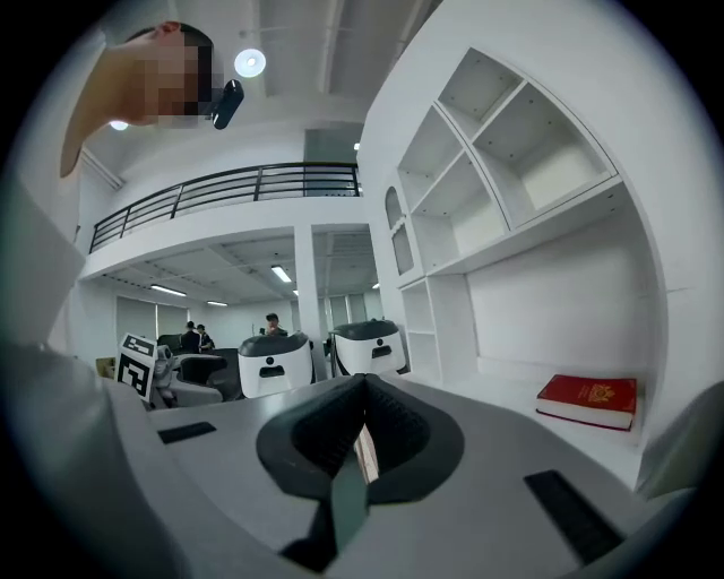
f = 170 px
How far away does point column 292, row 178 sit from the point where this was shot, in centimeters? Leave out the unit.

233

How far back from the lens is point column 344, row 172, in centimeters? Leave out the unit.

255

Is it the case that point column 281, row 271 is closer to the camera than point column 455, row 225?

nope

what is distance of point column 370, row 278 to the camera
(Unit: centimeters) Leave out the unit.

522

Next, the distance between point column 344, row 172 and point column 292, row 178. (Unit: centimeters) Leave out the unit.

88

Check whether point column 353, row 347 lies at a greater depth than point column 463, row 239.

yep

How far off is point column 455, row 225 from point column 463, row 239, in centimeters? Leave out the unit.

9

